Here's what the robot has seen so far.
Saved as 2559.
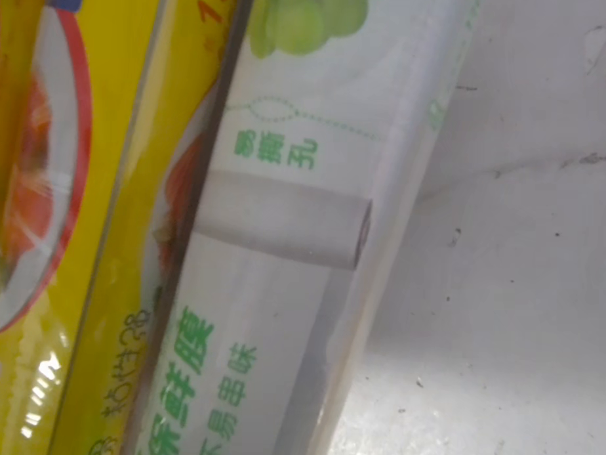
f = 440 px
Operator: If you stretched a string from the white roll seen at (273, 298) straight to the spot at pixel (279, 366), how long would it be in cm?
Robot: approx. 1.4 cm
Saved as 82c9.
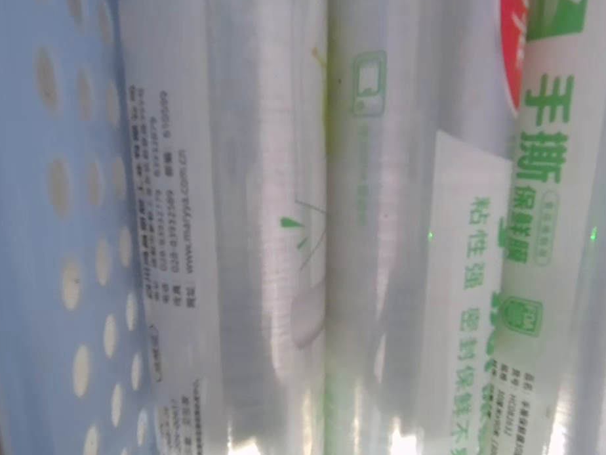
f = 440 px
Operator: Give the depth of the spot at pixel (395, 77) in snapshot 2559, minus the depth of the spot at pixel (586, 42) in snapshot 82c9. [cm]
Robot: -2.0 cm
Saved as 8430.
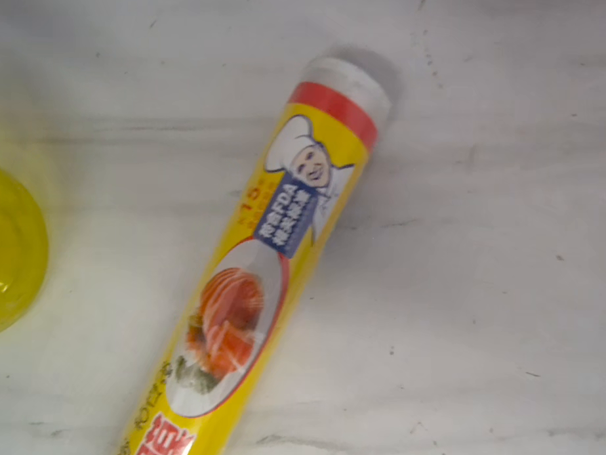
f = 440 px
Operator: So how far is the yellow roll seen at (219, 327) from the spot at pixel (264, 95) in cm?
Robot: approx. 10.9 cm
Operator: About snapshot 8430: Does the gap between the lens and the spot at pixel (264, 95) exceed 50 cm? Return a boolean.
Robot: false
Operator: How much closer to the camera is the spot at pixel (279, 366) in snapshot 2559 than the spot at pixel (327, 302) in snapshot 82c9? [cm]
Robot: 2.5 cm
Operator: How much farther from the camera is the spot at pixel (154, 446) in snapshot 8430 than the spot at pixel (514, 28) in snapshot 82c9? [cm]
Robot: 5.5 cm
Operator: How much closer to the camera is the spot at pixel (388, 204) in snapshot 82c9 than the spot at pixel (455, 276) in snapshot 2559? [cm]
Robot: 3.0 cm
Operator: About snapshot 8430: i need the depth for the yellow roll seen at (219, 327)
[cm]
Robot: approx. 16.3 cm
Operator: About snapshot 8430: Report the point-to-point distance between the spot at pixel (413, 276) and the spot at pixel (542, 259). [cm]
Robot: approx. 5.8 cm
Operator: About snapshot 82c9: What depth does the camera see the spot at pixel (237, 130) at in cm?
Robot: approx. 9.5 cm
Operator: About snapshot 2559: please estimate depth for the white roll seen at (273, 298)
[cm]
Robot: approx. 8.8 cm
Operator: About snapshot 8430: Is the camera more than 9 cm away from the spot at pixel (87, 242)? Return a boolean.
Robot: true
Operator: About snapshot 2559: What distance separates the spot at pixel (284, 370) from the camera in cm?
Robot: approx. 8.9 cm
